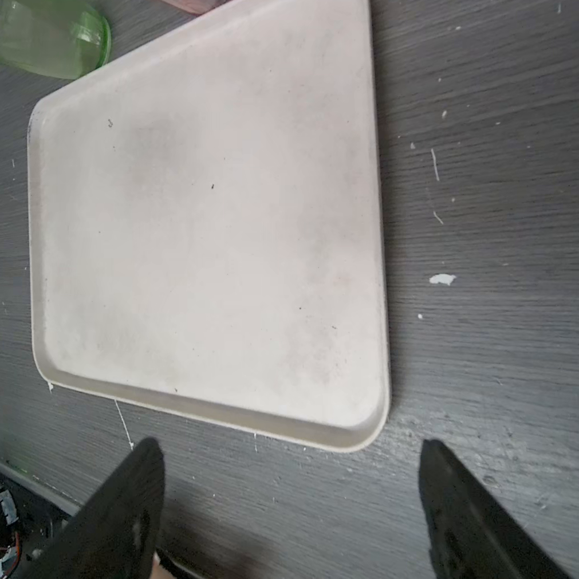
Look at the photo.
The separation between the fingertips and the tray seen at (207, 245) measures 0.209 m.
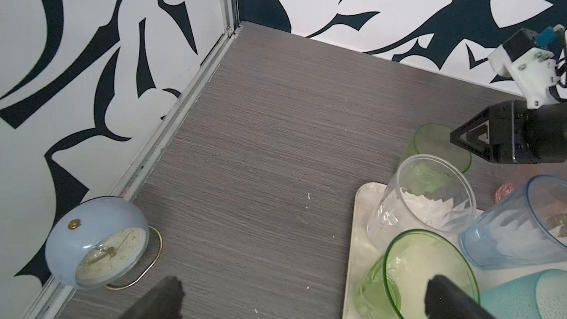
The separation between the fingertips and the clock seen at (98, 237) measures 0.255 m.
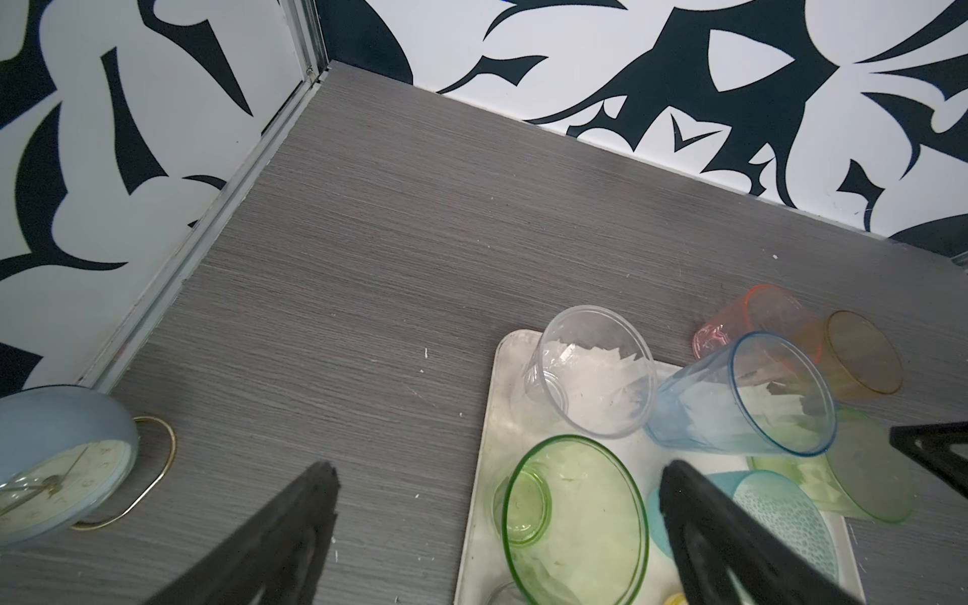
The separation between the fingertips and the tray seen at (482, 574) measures 0.242 m.
